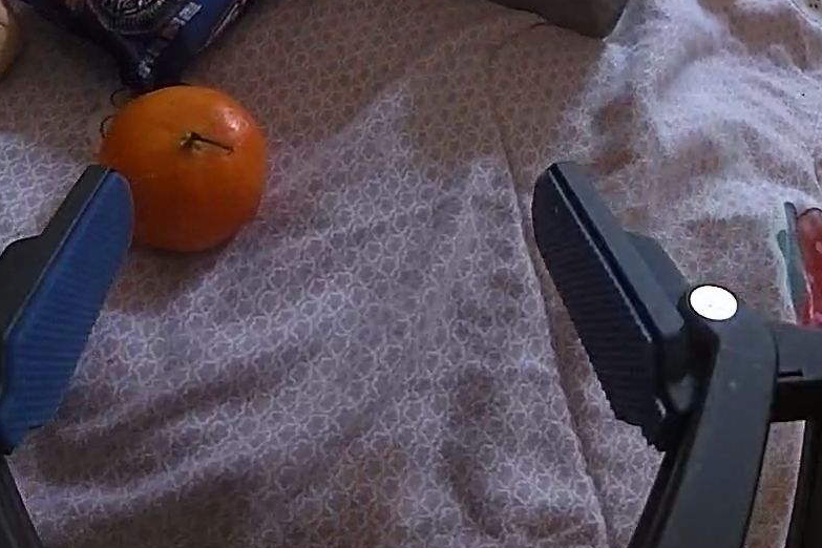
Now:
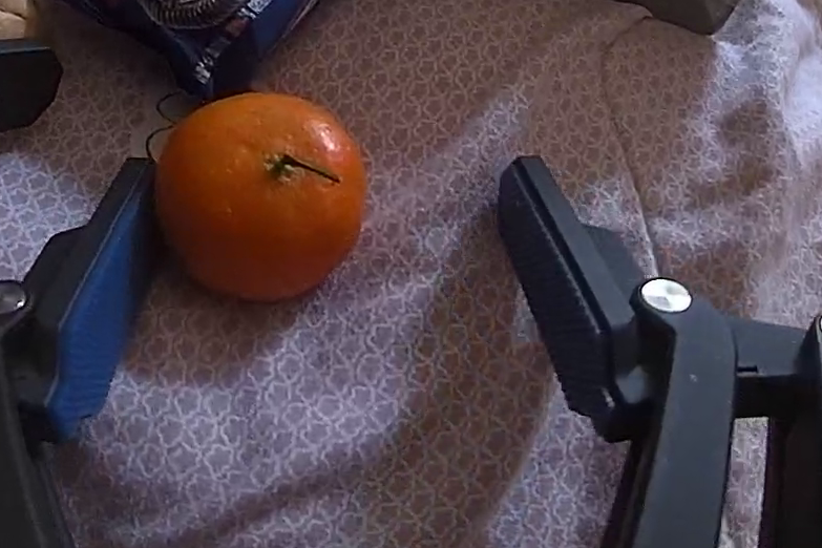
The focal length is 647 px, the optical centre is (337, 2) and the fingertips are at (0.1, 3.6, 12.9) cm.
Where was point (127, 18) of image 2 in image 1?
[86, 26]
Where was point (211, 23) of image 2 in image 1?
[151, 29]
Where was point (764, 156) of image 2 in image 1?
[626, 142]
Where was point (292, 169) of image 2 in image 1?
[200, 143]
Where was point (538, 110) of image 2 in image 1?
[424, 100]
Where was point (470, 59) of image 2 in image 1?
[370, 59]
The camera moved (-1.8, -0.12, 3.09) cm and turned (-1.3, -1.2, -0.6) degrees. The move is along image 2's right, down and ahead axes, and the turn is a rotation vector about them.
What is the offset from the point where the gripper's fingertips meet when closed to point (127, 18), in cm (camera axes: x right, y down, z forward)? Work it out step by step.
Same point in image 1: (86, 26)
Lens distortion: too large to triangulate
Depth ≈ 13.1 cm
Right of the camera = (x − centre x) × depth ÷ focal length = (127 − 337) × 13.1 ÷ 647 = -4.3 cm
Down from the camera = (y − centre y) × depth ÷ focal length = (18 − 2) × 13.1 ÷ 647 = 0.3 cm
From the fingertips = (right, down, depth) − fingertips = (-4.3, 0.3, 13.1) − (0.1, 3.6, 12.9) = (-4.4, -3.3, 0.2) cm
If I closed now, would that point be between the fingertips? no
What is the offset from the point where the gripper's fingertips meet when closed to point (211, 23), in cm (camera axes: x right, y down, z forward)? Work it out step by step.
Same point in image 1: (151, 29)
Lens distortion: too large to triangulate
Depth ≈ 12.7 cm
Right of the camera = (x − centre x) × depth ÷ focal length = (211 − 337) × 12.7 ÷ 647 = -2.5 cm
Down from the camera = (y − centre y) × depth ÷ focal length = (23 − 2) × 12.7 ÷ 647 = 0.4 cm
From the fingertips = (right, down, depth) − fingertips = (-2.5, 0.4, 12.7) − (0.1, 3.6, 12.9) = (-2.6, -3.2, -0.2) cm
If I closed now, would that point be between the fingertips? no
